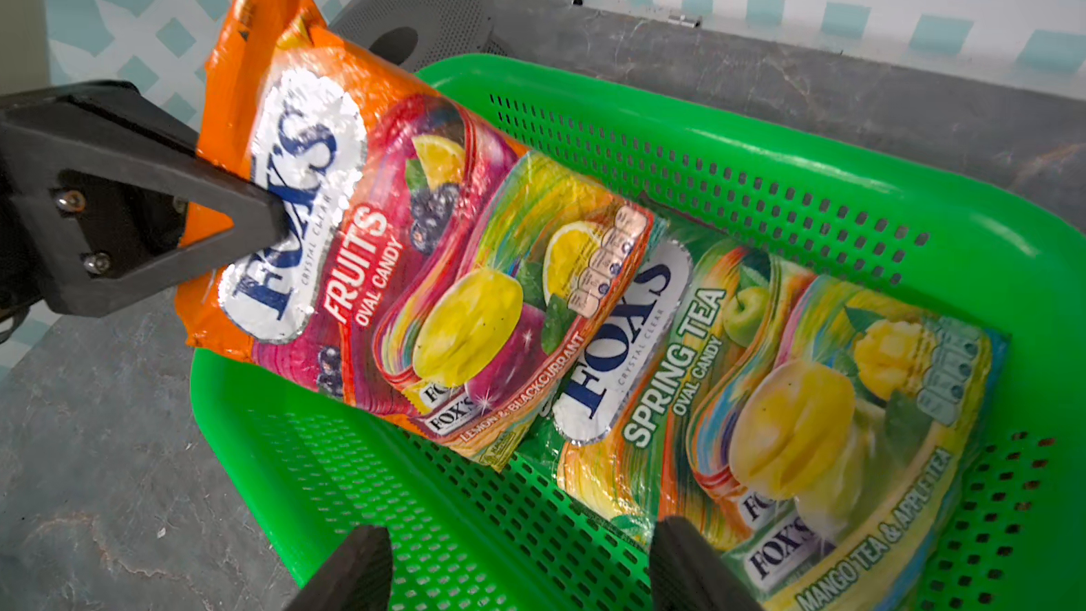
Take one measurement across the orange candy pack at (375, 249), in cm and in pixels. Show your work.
Physical span: about 15.2 cm
Edge pixels: (200, 136), (565, 371)
Apparent span = sqrt((565 - 200)^2 + (371 - 136)^2) = 434 px
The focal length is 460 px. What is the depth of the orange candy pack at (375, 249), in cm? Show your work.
Depth = focal length * physical span / apparent span = 460 * 15.2 / 434 = 16.1 cm
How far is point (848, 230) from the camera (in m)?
0.20
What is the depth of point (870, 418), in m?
0.17
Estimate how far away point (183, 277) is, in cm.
16.8
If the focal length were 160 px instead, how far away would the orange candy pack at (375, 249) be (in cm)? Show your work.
Depth = focal length * physical span / apparent span = 160 * 15.2 / 434 = 5.6 cm
